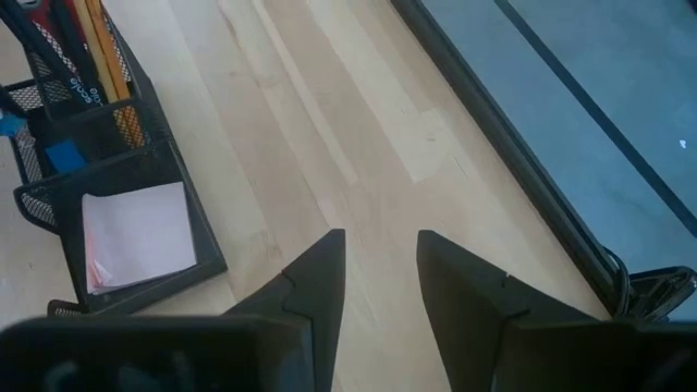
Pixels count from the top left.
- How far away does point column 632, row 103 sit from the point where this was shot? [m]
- Roughly 1.499 m from the viewpoint.
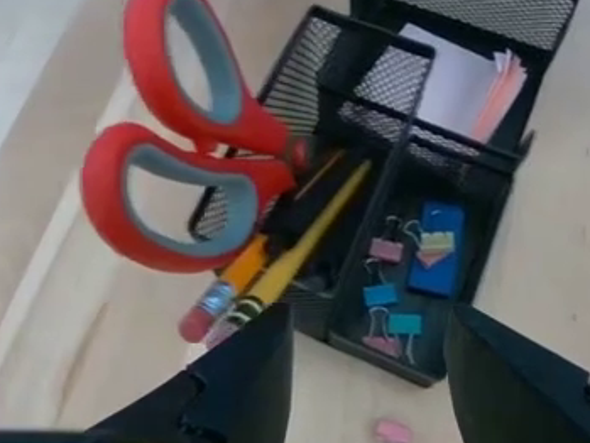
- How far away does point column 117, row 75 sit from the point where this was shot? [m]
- Roughly 0.329 m from the viewpoint.
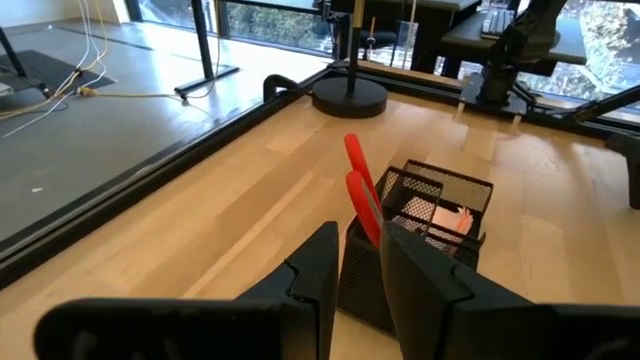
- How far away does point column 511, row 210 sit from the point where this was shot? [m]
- Roughly 0.426 m from the viewpoint.
